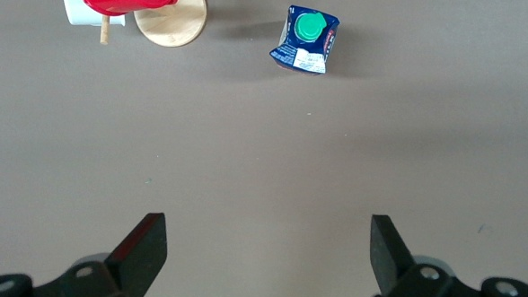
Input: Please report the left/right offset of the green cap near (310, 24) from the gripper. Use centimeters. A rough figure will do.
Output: 3 to the right
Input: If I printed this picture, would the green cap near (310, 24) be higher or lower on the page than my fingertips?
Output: higher
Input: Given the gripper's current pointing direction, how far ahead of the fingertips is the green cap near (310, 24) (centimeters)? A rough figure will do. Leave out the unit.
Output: 25
